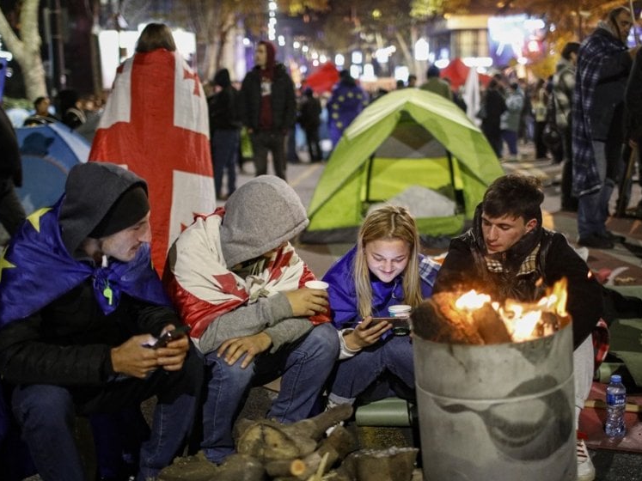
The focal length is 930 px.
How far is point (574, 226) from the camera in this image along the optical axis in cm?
1029

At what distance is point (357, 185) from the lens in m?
9.60

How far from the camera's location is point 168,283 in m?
4.04

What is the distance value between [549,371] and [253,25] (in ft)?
149

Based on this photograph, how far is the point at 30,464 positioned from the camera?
12.0 ft

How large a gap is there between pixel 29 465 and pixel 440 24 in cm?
6911

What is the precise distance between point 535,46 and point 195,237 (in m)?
32.0

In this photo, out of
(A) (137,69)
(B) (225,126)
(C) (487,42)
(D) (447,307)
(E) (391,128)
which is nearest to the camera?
(D) (447,307)

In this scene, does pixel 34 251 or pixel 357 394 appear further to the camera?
pixel 357 394

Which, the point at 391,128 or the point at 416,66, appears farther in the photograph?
the point at 416,66

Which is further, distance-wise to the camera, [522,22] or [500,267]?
[522,22]

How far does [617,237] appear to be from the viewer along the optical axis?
365 inches

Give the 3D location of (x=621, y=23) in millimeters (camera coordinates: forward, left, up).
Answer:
(8778, -2836, 2046)

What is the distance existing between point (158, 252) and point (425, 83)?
1055 cm

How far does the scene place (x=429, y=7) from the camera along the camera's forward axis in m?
52.3

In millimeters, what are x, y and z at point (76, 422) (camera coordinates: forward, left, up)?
(3723, 978, -729)

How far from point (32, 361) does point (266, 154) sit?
989 cm

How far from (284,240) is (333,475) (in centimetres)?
105

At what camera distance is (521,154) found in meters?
22.0

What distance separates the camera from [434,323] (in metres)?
3.31

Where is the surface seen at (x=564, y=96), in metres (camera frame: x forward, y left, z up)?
(11.81, -3.09, 1.83)

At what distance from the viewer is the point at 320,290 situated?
4.02 m

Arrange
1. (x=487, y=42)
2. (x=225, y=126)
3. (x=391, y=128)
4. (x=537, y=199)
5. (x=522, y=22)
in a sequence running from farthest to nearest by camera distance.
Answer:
(x=487, y=42), (x=522, y=22), (x=225, y=126), (x=391, y=128), (x=537, y=199)
